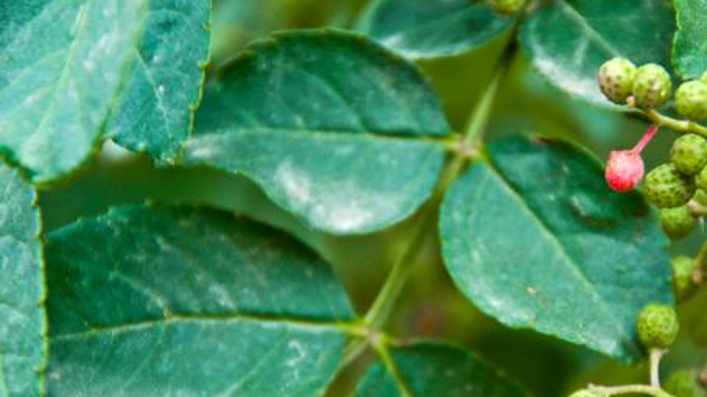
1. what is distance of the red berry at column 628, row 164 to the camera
7.3 inches
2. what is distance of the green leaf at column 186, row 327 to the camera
7.5 inches
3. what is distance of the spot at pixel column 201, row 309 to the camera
7.5 inches
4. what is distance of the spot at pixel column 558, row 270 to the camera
7.4 inches
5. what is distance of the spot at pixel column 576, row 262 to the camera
7.4 inches
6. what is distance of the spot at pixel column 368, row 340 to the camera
8.0 inches
